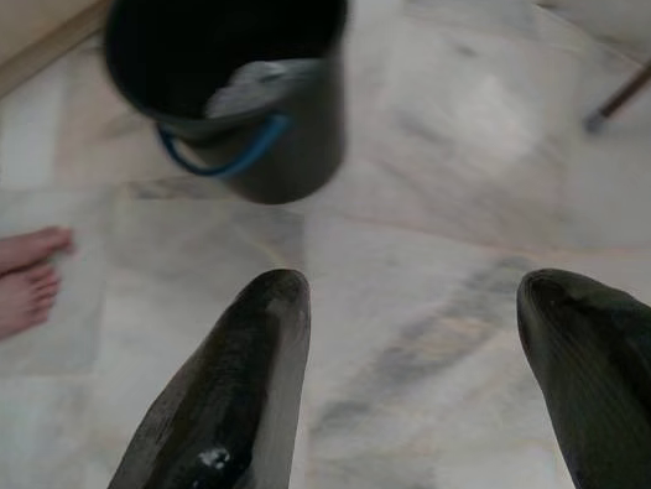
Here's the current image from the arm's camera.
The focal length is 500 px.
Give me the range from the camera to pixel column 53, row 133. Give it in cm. 90.0
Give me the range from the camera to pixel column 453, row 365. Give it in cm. 69.2
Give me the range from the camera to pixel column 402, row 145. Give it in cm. 80.9
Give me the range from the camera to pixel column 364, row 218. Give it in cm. 78.0
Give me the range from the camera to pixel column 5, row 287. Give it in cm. 80.5
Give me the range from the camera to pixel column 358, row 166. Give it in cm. 80.9
